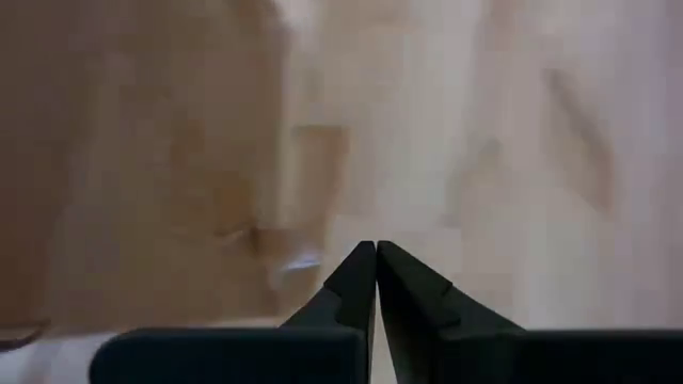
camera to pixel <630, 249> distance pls 217 mm
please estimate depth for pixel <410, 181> 262 mm
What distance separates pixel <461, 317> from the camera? 61 mm
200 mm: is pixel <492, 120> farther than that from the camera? Yes
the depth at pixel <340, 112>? 293 mm
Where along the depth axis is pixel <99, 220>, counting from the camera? 296 mm
